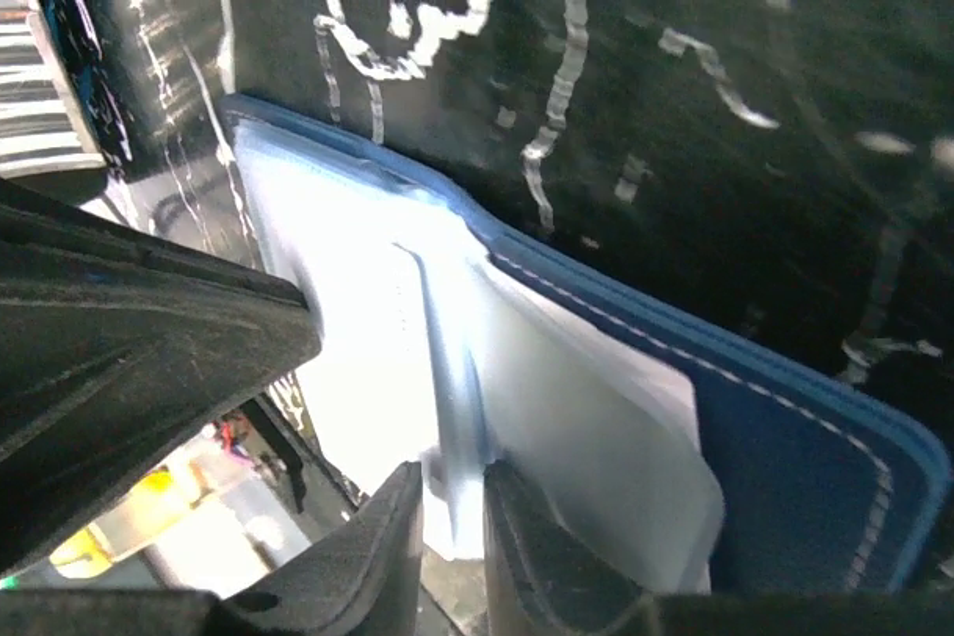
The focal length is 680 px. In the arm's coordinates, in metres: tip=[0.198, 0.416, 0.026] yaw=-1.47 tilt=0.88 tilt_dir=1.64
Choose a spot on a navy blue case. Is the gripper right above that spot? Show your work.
Navy blue case: pixel (834, 470)
Going straight down, the gripper lands at: (451, 470)
Offset right in the picture ≈ 0.059 m
Offset up in the picture ≈ 0.059 m
Picture right, in the arm's axes = (cos(yaw), sin(yaw)) = (cos(-1.47), sin(-1.47)) = (0.101, -0.995)
Picture up, in the arm's axes = (-sin(yaw), cos(yaw)) = (0.995, 0.101)
Move = offset right · picture right + offset up · picture up = 0.059 · (0.101, -0.995) + 0.059 · (0.995, 0.101) = (0.065, -0.053) m
New position = tip + move = (0.198, 0.416) + (0.065, -0.053) = (0.263, 0.363) m
Distance to move = √(0.065² + (-0.053)²) = 0.084 m
Lined up (within 0.02 m)? 0.084 ≥ 0.02, so no
